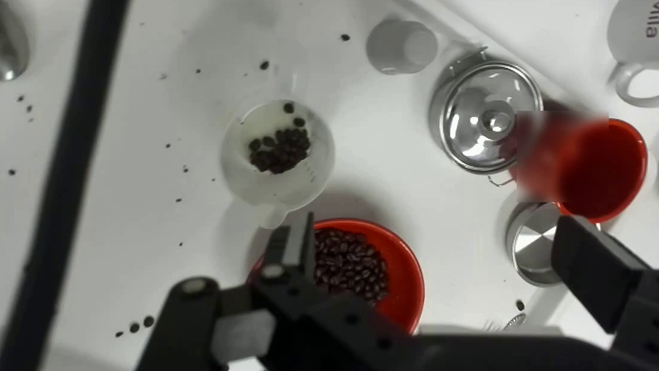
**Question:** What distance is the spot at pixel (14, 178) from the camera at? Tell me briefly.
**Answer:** About 36.5 cm.

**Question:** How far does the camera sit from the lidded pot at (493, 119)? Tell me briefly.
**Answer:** 37.0 cm.

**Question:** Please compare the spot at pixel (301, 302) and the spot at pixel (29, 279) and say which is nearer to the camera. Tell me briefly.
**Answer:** I'd say the spot at pixel (301, 302).

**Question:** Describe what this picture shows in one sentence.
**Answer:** A black robot gripper hovers over a white tabletop with a red bowl of dark beans, a pale cup holding some of the beans, a small lidded metal pot and other containers, with loose beans scattered around.

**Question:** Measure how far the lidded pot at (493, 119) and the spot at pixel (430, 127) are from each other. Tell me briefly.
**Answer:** 6.0 cm

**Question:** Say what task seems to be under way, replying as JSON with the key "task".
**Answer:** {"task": "transferring dark beans between a red bowl and a pale cup"}

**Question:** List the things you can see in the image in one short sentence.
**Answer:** A black gripper, a red bowl of dark beans, a pale cup with beans in it, a lidded metal pot, a red container, a round metal container, a white mug with lettering and scattered beans.

